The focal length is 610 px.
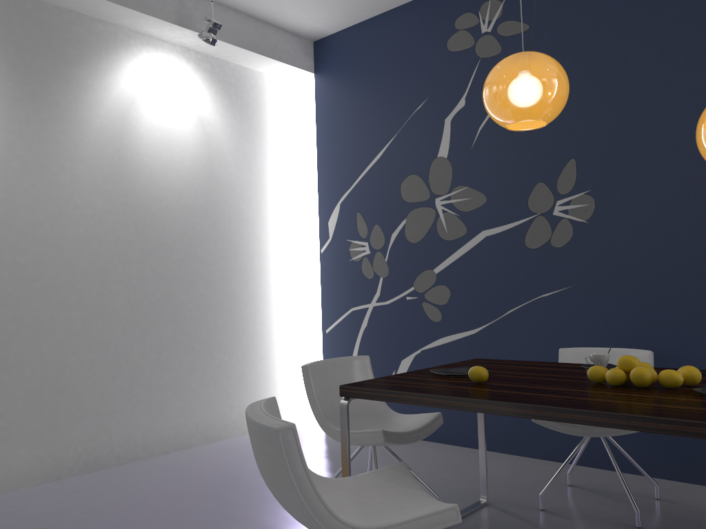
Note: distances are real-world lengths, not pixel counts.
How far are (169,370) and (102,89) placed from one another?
2.12m

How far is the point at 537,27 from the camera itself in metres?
4.20

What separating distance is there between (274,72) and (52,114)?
209 centimetres

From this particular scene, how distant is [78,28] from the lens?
14.1ft

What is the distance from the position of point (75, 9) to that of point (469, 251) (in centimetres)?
327

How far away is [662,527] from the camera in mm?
2911

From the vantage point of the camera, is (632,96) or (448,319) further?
(448,319)

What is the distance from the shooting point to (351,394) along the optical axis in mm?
2499

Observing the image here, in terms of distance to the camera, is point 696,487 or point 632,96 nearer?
point 696,487

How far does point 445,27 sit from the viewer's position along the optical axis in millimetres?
4694

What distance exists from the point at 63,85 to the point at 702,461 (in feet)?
15.3

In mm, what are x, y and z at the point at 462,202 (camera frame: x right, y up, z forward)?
(822, 461, 4568)

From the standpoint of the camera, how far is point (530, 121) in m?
2.75

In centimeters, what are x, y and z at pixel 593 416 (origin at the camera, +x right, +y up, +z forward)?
(73, -46, 185)

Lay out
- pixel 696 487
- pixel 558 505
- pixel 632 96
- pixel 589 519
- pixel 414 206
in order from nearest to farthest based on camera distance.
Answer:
pixel 589 519 → pixel 558 505 → pixel 696 487 → pixel 632 96 → pixel 414 206

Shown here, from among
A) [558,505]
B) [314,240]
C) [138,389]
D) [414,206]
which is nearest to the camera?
[558,505]

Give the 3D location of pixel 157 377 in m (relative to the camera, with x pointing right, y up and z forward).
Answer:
(-1.47, -0.85, 4.59)

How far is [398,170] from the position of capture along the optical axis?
196 inches

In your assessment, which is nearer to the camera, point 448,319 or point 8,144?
point 8,144

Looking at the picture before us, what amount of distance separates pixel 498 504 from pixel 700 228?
1.95m

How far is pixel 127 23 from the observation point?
4.49m

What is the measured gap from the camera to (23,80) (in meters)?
3.99

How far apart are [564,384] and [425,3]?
3.52 m
